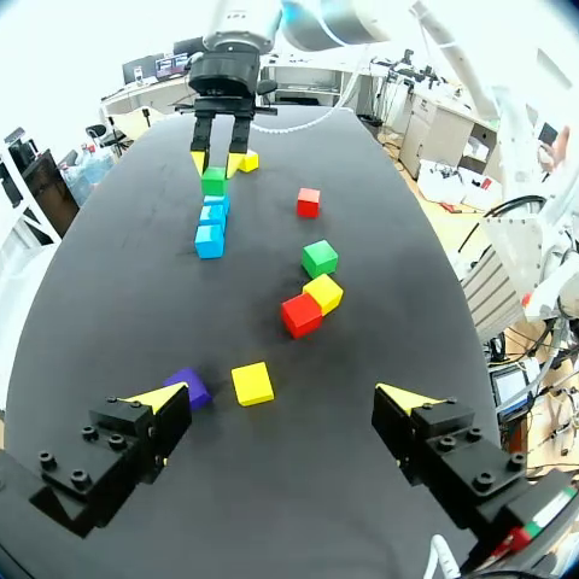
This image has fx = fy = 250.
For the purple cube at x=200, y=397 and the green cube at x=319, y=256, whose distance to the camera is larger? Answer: The green cube, I'd say.
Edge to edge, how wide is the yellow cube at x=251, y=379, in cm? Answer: It's about 3.0 cm across.
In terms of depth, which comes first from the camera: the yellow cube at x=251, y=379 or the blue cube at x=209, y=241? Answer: I'd say the yellow cube.
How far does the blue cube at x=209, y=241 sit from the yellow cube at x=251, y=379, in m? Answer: The distance is about 0.172 m.
